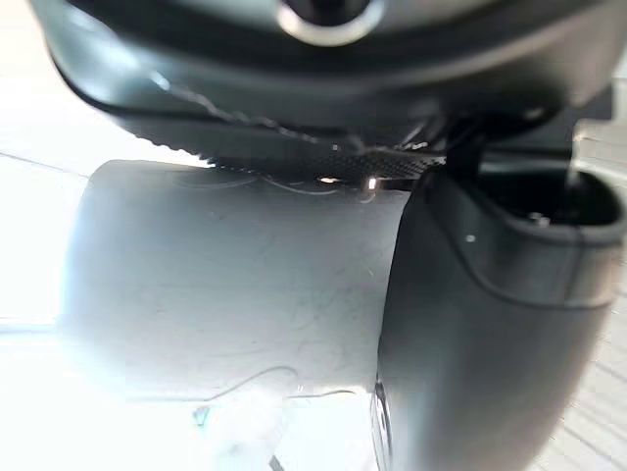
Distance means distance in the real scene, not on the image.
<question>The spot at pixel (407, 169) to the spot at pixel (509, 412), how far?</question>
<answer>around 52mm</answer>
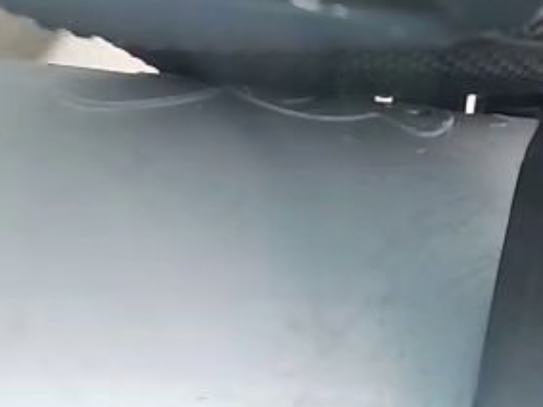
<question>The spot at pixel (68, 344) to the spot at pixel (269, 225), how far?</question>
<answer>around 28mm</answer>
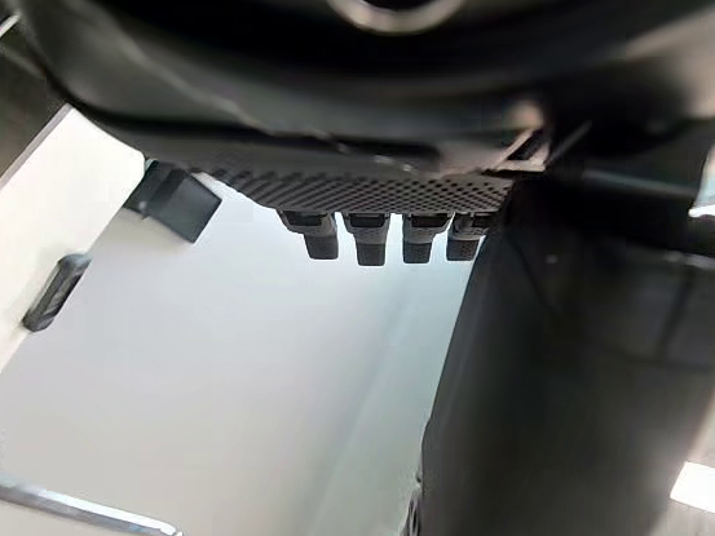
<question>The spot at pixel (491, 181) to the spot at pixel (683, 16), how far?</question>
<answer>around 36mm</answer>
